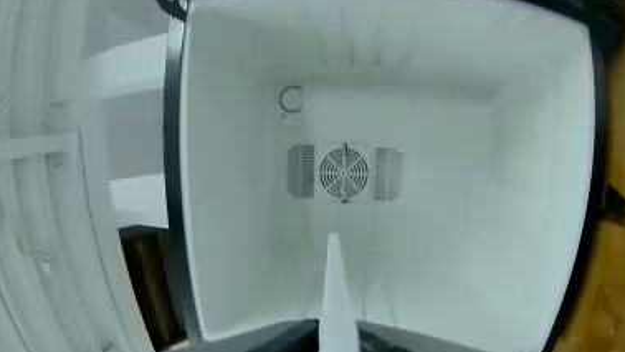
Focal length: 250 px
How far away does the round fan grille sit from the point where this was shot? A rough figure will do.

around 422mm

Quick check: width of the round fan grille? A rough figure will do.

around 85mm

